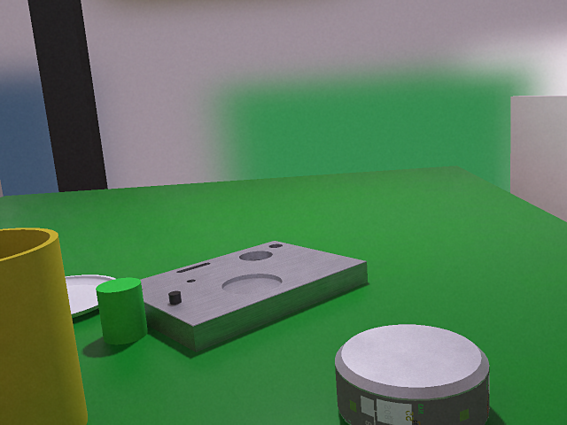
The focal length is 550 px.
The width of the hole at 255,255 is 1.4 inches.
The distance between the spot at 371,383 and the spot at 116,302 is 9.0 inches.
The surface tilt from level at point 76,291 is 0°.
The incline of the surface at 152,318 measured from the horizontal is 90°.
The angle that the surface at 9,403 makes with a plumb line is 0°.
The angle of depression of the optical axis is 12°.
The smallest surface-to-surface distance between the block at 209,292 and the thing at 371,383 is 4.7 inches.
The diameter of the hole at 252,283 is 2.1 inches.
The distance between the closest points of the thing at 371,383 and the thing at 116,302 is 7.3 inches.
